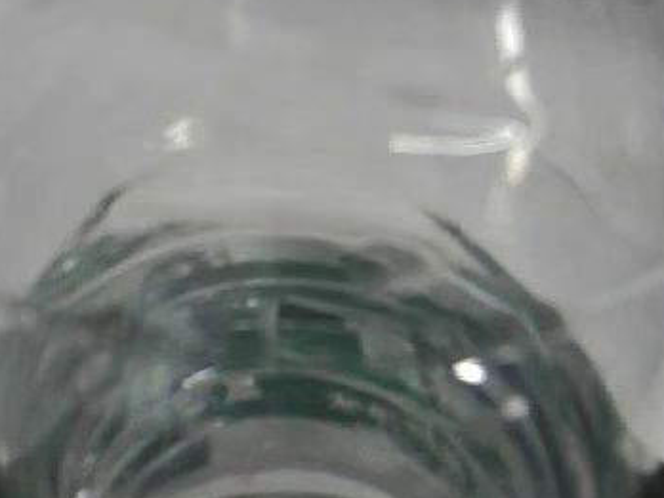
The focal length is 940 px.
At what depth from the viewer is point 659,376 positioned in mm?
245

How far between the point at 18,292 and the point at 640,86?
284 mm

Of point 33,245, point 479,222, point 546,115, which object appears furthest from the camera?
point 546,115

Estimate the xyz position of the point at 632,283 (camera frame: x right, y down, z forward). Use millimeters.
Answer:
(85, 9, 277)

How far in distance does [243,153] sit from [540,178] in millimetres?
104

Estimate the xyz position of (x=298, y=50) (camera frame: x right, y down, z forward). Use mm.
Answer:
(-14, -86, 403)

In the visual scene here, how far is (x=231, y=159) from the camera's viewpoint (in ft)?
1.031

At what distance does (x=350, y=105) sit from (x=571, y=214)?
0.099 metres

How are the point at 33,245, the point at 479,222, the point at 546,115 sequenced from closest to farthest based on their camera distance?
the point at 33,245, the point at 479,222, the point at 546,115

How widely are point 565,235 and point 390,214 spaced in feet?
0.178

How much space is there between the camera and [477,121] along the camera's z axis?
36.7 centimetres

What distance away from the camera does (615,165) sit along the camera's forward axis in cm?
34.4

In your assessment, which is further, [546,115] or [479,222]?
[546,115]

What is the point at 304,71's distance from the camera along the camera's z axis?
0.386 metres

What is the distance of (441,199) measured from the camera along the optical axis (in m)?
0.308

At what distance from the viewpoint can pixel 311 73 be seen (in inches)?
15.18

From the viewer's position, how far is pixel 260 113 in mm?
347

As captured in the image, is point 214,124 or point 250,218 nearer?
point 250,218

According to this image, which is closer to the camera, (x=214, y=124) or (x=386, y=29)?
(x=214, y=124)

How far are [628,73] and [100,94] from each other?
23.3cm

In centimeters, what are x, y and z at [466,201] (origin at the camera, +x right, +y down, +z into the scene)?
(4.4, -1.6, 30.9)

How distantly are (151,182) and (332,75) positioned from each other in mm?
119

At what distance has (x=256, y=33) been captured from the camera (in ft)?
1.357
